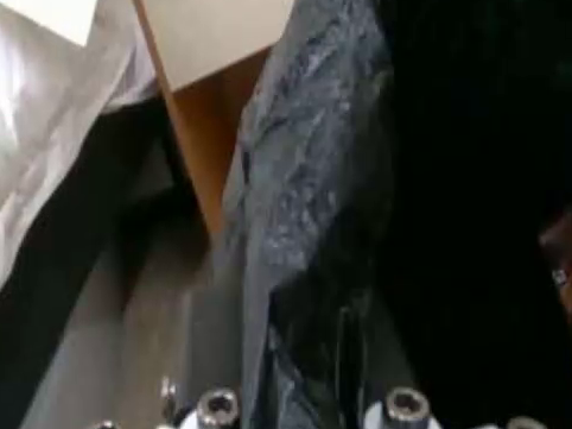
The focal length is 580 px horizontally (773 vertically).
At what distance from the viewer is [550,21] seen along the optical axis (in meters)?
0.18

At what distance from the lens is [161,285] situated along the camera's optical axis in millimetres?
1084

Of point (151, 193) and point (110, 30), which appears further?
point (151, 193)

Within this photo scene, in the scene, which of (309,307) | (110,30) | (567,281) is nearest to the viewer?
(309,307)

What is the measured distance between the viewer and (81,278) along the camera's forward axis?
28.09 inches

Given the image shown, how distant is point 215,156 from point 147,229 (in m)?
0.31

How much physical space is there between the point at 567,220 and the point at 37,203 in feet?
1.68

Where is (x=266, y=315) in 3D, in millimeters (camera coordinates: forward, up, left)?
(93, -12, 3)

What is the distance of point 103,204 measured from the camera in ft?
2.67

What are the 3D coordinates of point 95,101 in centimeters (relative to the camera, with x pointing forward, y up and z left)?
(70.2, 10.4, 23.6)

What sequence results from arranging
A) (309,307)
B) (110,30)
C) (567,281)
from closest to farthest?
(309,307)
(567,281)
(110,30)

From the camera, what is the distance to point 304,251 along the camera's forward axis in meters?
0.10

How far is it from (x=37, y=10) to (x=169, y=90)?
1.136 feet

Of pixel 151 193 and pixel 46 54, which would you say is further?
pixel 151 193

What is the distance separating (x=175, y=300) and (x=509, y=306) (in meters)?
0.86

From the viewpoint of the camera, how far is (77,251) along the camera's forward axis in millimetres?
714

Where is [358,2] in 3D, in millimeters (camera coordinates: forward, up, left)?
(122, 32, -14)

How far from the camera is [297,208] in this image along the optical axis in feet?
0.33

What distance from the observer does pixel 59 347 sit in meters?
0.65

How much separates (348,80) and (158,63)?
81.7 centimetres

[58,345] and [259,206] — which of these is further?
[58,345]

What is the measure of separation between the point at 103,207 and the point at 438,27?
0.72 metres

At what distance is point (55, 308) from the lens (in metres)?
0.64
